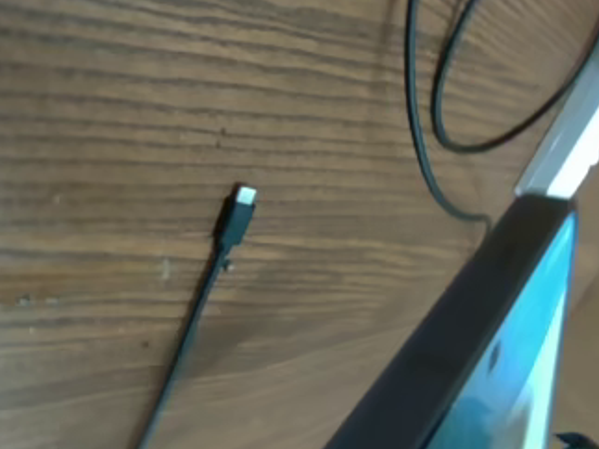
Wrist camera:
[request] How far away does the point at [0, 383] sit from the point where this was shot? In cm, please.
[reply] 22.9 cm or so.
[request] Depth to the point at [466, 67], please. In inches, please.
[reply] Its depth is about 13.0 in.
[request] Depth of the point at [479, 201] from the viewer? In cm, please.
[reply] Maybe 43.4 cm.
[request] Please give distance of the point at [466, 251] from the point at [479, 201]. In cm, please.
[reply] Just about 5.3 cm.
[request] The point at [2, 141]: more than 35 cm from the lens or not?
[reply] Nope.
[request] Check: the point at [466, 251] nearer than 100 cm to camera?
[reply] Yep.
